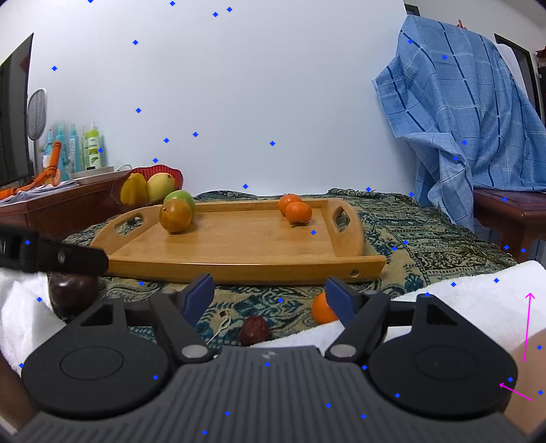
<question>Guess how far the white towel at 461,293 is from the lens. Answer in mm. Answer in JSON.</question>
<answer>{"estimate_mm": 171}</answer>
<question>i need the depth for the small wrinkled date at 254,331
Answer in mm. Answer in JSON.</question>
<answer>{"estimate_mm": 174}</answer>
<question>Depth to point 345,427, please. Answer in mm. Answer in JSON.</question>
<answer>{"estimate_mm": 33}</answer>
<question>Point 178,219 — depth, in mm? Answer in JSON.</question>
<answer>{"estimate_mm": 363}</answer>
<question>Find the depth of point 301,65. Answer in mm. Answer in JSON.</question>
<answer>{"estimate_mm": 733}</answer>
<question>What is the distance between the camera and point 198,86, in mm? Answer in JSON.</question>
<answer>{"estimate_mm": 784}</answer>
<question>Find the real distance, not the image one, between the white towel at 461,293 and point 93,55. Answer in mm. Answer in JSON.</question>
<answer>{"estimate_mm": 1406}</answer>
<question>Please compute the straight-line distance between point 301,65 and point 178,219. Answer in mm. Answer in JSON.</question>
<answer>{"estimate_mm": 672}</answer>
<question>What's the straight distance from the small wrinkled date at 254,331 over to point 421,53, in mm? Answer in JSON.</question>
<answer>{"estimate_mm": 860}</answer>
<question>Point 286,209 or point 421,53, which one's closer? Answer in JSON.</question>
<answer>{"estimate": "point 286,209"}</answer>
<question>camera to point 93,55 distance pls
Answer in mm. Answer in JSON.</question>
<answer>{"estimate_mm": 768}</answer>
